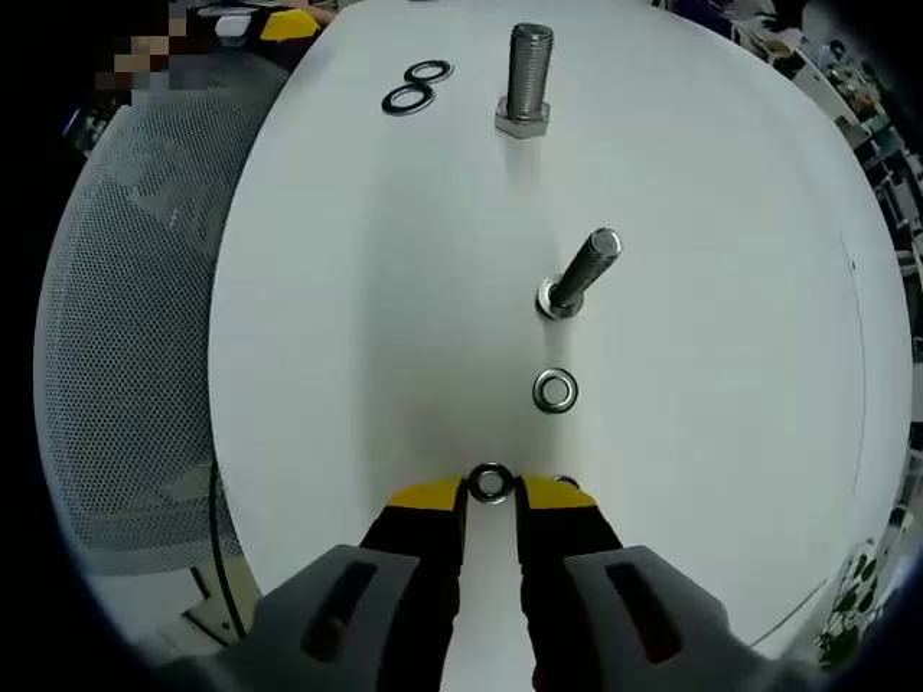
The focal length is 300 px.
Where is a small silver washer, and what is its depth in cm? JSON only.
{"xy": [555, 375], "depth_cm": 12.6}
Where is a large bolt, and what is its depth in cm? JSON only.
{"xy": [524, 111], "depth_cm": 12.5}
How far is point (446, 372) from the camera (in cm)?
12.8
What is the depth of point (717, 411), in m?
0.120
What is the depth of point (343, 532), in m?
0.120
